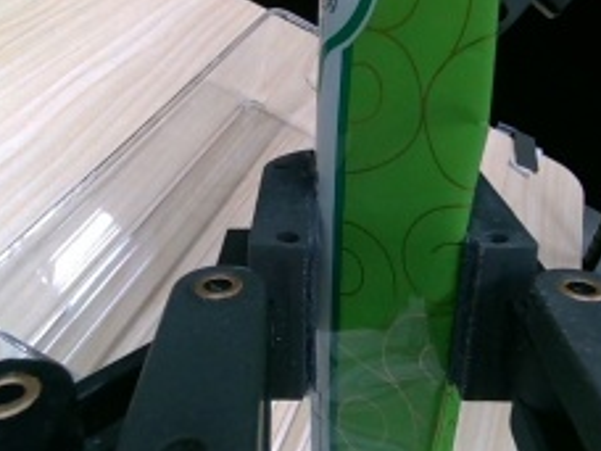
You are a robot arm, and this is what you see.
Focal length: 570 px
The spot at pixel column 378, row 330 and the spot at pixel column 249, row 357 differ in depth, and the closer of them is the spot at pixel column 249, row 357.
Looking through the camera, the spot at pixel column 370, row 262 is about 0.084 meters away.
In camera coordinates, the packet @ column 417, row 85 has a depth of 0.074 meters.
